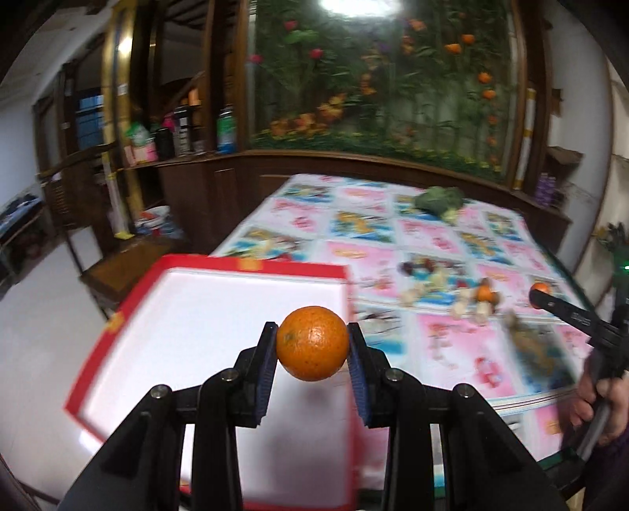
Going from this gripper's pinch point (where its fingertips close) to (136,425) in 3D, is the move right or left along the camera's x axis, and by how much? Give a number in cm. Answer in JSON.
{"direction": "left", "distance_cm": 5.2}

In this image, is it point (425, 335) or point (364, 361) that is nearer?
point (364, 361)

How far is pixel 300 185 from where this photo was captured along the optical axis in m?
0.668

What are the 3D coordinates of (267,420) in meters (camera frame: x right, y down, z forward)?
(-0.035, 0.123, 0.164)

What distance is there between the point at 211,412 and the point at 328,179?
2.364 feet

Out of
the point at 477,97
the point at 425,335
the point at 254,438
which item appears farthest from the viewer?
the point at 477,97

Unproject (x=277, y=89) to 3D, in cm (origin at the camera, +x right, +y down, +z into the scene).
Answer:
(-21.3, -107.6, 118.7)

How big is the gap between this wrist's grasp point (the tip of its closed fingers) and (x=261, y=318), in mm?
139

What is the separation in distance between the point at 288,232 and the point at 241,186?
48.17 inches

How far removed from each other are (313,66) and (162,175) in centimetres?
120.9

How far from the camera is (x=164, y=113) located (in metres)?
1.456

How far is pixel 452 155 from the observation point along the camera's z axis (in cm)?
121.4

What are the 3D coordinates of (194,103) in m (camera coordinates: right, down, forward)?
(-0.902, -1.244, 1.395)

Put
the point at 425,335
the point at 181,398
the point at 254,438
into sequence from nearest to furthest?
1. the point at 181,398
2. the point at 254,438
3. the point at 425,335

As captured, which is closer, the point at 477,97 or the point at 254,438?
the point at 254,438

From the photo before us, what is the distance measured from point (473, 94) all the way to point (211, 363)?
1739 mm

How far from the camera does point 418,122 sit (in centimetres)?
116.4

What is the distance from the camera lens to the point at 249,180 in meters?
1.469

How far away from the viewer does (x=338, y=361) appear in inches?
3.86

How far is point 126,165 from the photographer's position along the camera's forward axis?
1.392m

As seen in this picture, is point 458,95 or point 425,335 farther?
point 458,95

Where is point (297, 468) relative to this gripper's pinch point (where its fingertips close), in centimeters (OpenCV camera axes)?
(-1.1, 11.4, 0.1)

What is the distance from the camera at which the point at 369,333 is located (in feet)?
0.857

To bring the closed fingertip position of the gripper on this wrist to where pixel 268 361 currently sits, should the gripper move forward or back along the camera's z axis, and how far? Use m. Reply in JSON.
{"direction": "back", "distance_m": 0.040}

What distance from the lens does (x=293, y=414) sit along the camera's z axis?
17.0 cm

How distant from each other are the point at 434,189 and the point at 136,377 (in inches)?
27.01

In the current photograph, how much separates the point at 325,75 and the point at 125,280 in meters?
1.437
